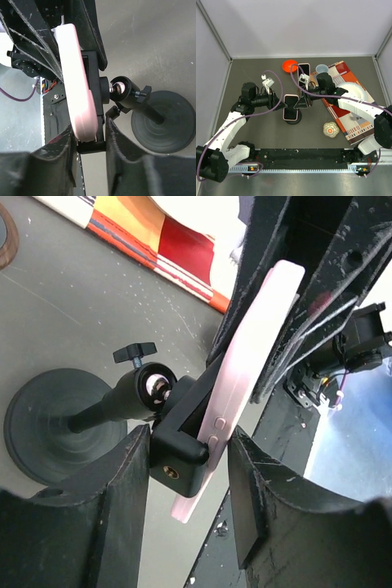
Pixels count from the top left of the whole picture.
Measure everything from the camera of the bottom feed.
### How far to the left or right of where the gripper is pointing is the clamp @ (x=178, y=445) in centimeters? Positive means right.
-0.4

